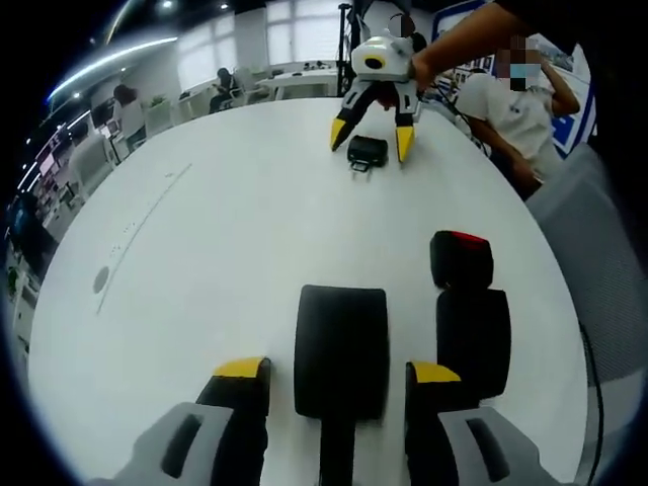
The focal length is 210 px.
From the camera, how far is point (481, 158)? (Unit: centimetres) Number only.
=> 32.8
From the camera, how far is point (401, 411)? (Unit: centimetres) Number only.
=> 10.6
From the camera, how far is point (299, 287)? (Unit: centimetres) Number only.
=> 16.0
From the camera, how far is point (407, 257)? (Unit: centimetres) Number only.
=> 17.7
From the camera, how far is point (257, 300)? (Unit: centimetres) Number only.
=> 15.3
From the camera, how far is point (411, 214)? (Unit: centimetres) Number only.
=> 21.0
